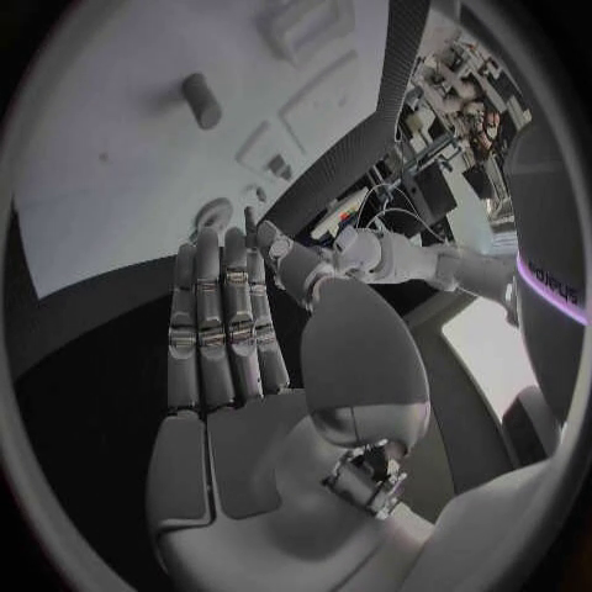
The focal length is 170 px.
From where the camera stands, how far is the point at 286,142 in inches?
7.57

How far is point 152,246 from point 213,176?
0.110 metres

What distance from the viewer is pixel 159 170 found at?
10.5 centimetres

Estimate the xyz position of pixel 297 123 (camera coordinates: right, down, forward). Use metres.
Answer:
(0.008, -0.176, 0.171)

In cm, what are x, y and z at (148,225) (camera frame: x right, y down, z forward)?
(-16.2, -6.4, 14.1)

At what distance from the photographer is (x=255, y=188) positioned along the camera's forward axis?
9.60 inches

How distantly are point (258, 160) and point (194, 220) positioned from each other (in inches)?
4.29

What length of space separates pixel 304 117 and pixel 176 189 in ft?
0.546

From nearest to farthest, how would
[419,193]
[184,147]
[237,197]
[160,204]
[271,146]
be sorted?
[184,147] → [160,204] → [271,146] → [237,197] → [419,193]

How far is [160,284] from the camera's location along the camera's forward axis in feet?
0.861

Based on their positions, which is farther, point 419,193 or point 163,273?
point 419,193

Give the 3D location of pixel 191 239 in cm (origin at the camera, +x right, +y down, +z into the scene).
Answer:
(-15.3, -6.8, 22.4)

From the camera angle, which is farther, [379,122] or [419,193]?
[419,193]

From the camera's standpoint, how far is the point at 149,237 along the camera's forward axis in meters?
0.157

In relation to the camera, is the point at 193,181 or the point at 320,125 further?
the point at 320,125

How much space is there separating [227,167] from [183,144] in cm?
6.7

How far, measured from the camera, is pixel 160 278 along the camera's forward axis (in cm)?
25.1

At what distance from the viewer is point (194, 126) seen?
0.097 metres

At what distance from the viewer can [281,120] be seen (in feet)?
0.498

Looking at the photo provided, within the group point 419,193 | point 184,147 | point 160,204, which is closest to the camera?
point 184,147

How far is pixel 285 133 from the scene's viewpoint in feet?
0.577

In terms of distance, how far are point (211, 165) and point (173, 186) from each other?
4.5 centimetres

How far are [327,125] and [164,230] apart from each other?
26.2 centimetres
